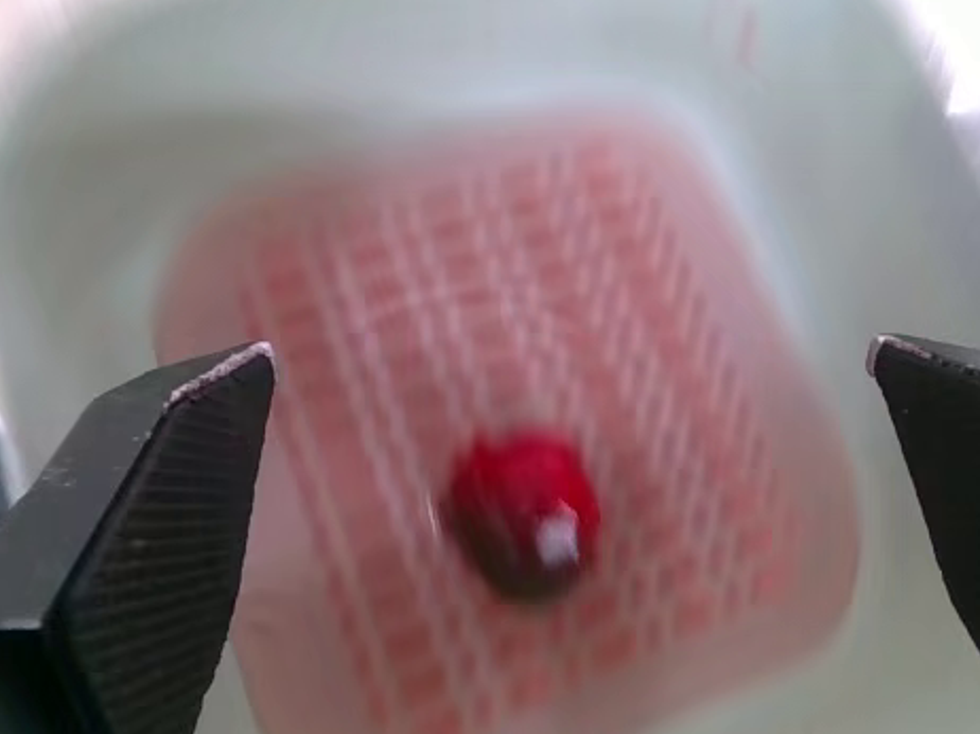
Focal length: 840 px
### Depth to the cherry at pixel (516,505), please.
Approximately 16.7 centimetres

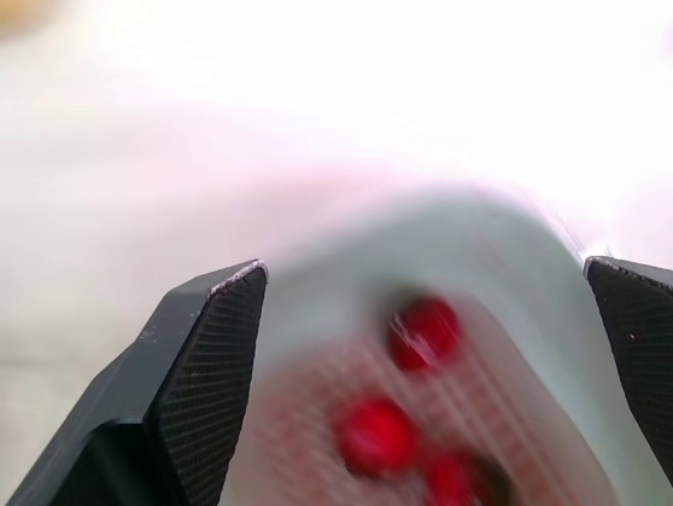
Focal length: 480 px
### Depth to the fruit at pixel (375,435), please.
Approximately 17.8 centimetres

